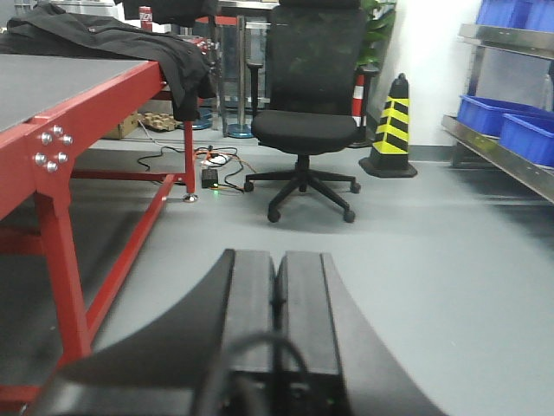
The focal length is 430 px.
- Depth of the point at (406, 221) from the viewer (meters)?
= 2.12
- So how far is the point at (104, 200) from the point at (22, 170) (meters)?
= 1.60
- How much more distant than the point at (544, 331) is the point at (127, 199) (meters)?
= 0.78
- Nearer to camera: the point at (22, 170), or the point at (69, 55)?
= point at (22, 170)
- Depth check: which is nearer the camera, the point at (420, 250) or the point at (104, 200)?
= point at (420, 250)
